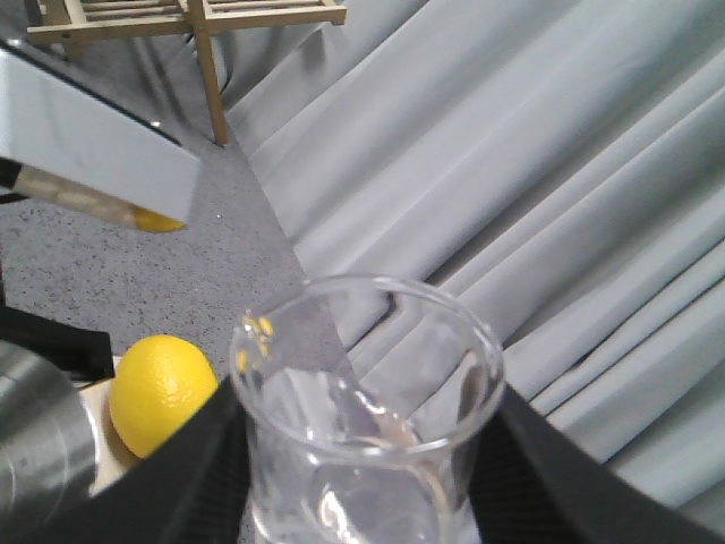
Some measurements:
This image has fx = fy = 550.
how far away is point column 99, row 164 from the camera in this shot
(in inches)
5.3 in
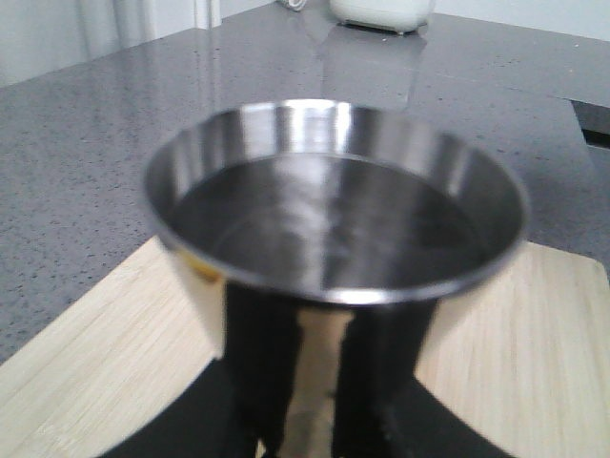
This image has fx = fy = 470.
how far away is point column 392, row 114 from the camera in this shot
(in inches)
4.3 in
